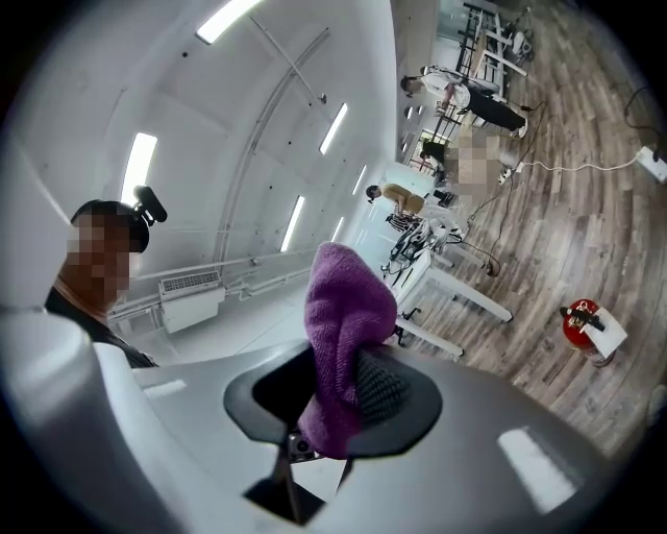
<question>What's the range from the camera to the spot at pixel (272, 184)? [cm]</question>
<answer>298 centimeters</answer>
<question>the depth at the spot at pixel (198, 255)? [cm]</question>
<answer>203 centimeters</answer>
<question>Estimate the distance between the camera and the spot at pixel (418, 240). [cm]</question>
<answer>104 centimeters</answer>
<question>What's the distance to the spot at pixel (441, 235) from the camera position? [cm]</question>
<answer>89 centimeters</answer>
